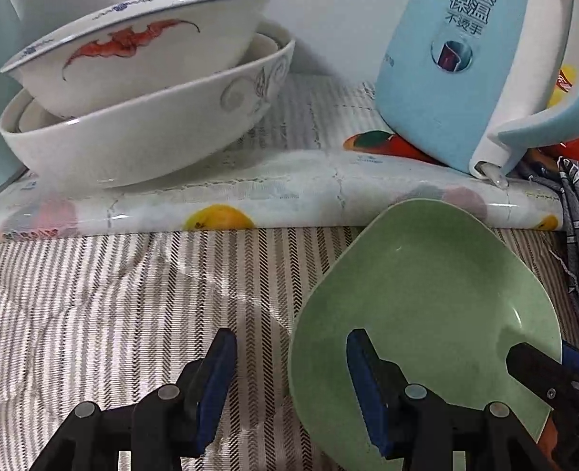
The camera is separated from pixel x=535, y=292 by 125mm.
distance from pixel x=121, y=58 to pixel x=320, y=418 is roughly 168mm
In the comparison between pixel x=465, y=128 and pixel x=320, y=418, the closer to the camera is pixel x=320, y=418.
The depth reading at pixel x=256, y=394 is 116mm.
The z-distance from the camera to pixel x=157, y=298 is 136mm.
